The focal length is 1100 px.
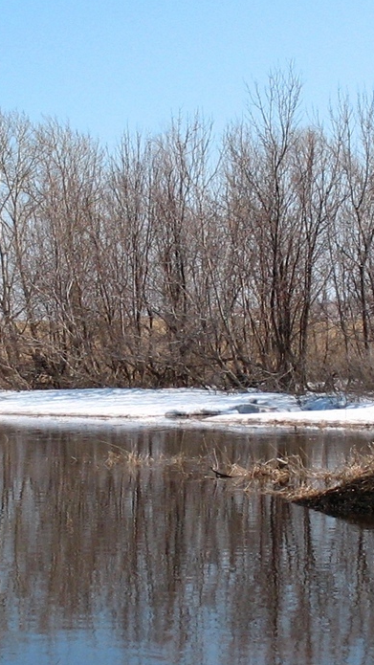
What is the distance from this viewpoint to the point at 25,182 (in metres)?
44.1

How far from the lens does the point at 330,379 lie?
1378 inches

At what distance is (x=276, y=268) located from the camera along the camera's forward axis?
3771 cm

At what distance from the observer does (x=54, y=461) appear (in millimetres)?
19640

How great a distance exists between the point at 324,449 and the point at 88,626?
13.2m

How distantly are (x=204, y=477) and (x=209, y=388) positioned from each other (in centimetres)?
2052

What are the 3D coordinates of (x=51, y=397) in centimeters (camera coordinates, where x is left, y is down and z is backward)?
(455, 218, -3662)

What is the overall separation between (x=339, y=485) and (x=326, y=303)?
24.1 m

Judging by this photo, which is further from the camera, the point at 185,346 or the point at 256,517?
the point at 185,346

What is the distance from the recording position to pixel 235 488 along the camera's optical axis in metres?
16.2

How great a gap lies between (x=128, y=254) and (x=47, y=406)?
917 centimetres

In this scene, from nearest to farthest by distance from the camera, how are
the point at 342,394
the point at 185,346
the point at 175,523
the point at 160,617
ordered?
the point at 160,617 < the point at 175,523 < the point at 342,394 < the point at 185,346

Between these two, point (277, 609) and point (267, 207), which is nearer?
point (277, 609)

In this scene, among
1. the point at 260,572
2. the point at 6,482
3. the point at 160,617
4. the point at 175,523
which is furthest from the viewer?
the point at 6,482

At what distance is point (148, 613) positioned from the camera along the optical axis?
8762 mm

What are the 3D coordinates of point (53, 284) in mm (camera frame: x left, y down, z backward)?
(5037, -1785, -41353)

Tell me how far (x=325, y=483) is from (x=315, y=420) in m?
12.0

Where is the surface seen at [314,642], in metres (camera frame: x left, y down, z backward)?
(-0.95, 2.30, -8.08)

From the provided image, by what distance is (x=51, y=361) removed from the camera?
41384mm

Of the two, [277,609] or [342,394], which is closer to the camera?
[277,609]

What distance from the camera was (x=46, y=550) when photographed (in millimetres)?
11347

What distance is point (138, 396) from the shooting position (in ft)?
119

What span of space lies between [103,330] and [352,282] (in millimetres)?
9121
